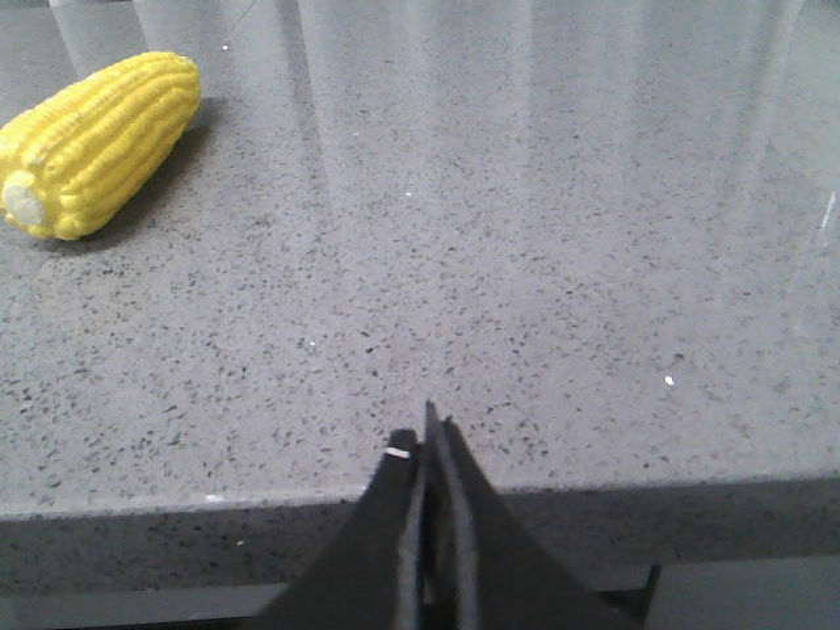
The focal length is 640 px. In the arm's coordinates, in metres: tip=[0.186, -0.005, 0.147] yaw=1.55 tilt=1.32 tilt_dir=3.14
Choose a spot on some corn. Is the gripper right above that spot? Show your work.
Corn: pixel (80, 151)
Spot straight below the gripper: (449, 608)
Gap right in the image ≈ -0.136 m
Gap up in the image ≈ 0.167 m
Image right, in the arm's axes = (cos(yaw), sin(yaw)) = (cos(1.55), sin(1.55)) = (0.021, 1.000)
Image up, in the arm's axes = (-sin(yaw), cos(yaw)) = (-1.000, 0.021)
Move = gap right × image right + gap up × image up = -0.136 × (0.021, 1.000) + 0.167 × (-1.000, 0.021) = (-0.170, -0.132) m
Goal = tip + move = (0.186, -0.005) + (-0.170, -0.132) = (0.016, -0.137) m
Length of the move = √((-0.170)² + (-0.132)²) = 0.215 m
Lined up (within 0.02 m)? 0.215 ≥ 0.02, so no
